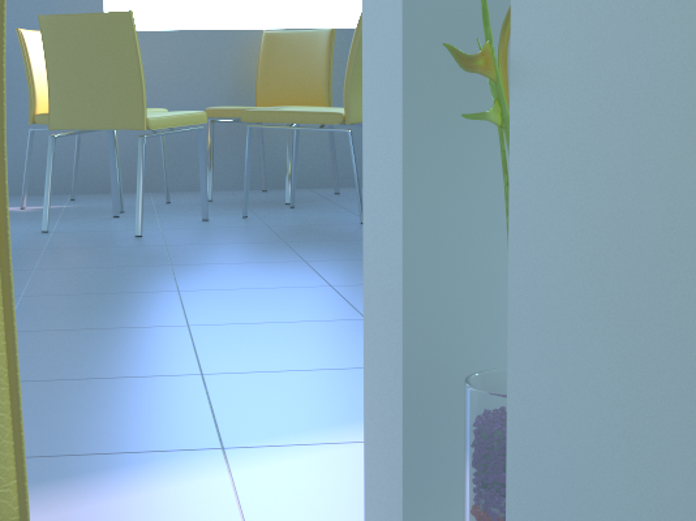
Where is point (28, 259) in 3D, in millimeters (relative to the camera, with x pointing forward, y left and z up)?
(3092, 872, 0)

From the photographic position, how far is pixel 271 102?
491 centimetres

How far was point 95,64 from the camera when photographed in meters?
3.54

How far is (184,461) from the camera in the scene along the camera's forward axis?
1432 mm

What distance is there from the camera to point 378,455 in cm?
89

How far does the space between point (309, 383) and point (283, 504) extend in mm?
526

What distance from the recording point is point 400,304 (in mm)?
802

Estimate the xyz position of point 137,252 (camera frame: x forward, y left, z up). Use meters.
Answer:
(3.23, 0.60, 0.02)

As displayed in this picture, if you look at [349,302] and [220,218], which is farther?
[220,218]

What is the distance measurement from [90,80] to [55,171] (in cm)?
149

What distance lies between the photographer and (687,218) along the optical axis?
40cm

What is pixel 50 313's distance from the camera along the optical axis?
2356 mm

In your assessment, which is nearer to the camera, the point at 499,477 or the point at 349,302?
the point at 499,477

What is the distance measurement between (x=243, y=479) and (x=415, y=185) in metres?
0.68

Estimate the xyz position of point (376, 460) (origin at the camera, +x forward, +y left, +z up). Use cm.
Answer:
(90, -2, -15)

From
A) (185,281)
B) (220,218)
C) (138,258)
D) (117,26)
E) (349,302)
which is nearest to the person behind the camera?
(349,302)

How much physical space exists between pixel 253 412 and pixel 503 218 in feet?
3.00

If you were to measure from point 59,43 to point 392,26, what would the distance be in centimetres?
296

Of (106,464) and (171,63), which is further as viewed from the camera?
(171,63)

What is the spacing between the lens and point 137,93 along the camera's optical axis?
353 centimetres

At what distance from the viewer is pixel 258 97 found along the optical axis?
4916mm

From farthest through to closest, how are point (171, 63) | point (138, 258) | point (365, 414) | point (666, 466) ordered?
point (171, 63), point (138, 258), point (365, 414), point (666, 466)

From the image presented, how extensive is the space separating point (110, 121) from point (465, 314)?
9.56 feet
